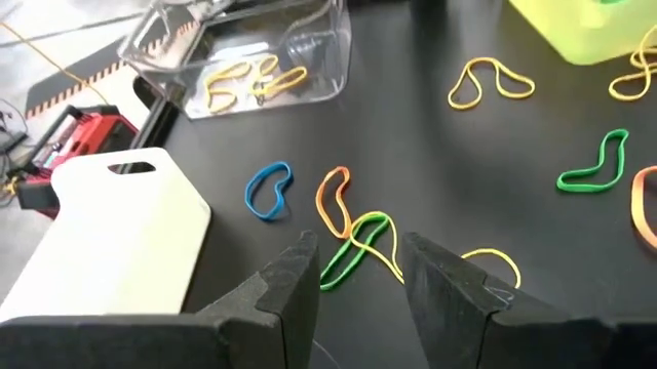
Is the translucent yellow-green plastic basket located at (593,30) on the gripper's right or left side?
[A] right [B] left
[A]
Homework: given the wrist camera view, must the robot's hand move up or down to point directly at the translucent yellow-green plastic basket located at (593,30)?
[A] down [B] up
[B]
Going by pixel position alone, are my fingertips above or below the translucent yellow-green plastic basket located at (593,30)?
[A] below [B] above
[A]
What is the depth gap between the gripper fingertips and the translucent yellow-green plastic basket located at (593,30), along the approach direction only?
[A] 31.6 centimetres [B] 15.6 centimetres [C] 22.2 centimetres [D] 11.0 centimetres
[C]
